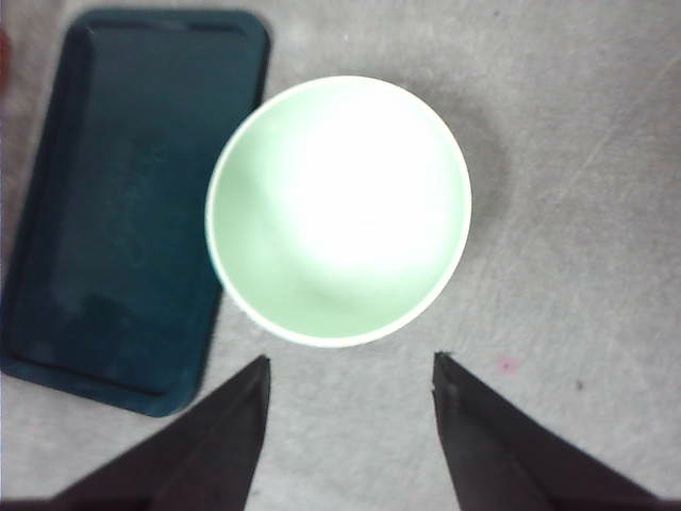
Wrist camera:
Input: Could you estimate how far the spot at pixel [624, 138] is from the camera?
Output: 0.264 m
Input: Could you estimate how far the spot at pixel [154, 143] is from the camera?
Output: 0.328 m
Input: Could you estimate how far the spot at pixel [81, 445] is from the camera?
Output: 0.318 m
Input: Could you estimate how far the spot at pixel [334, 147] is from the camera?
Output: 0.300 m
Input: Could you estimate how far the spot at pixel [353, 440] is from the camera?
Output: 0.279 m
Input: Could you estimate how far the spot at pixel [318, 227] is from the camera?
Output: 0.301 m
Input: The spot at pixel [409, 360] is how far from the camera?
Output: 0.278 m
